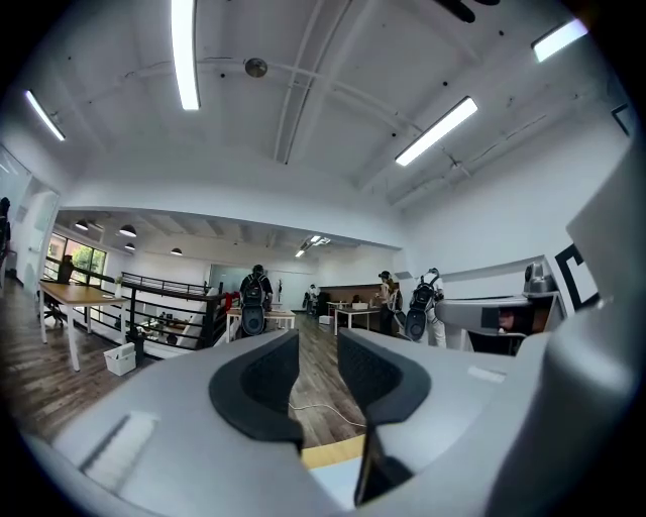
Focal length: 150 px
What is the distance between the camera and point 242,251 (feet)? Use a full sentence.
Answer: Along the camera's viewing axis, point 242,251 is 20.1ft out.
What is the distance between the camera and point 303,291 (feet)? Use a full sentence.
Answer: Along the camera's viewing axis, point 303,291 is 22.2ft out.
What is the distance between the camera and point 299,154 (feet)? Use a full sentence.
Answer: Along the camera's viewing axis, point 299,154 is 8.1ft out.
What is the distance between the camera and point 372,271 (feet)? Use a full sentence.
Answer: Along the camera's viewing axis, point 372,271 is 15.2ft out.
What is the distance between the camera and point 198,184 (feet)? Use a full sentence.
Answer: Along the camera's viewing axis, point 198,184 is 6.6ft out.
What is the distance between the camera and point 309,165 (feet)? Use a full sentence.
Answer: Along the camera's viewing axis, point 309,165 is 9.1ft out.
Tell me the distance between the camera and point 363,141. Give it in feet. Use a full sentence.
Answer: From the lens, point 363,141 is about 7.1ft away.
How far are point 363,141 and point 309,165 from each other (feet)? Use a full sentence.
Answer: Point 363,141 and point 309,165 are 3.7ft apart.
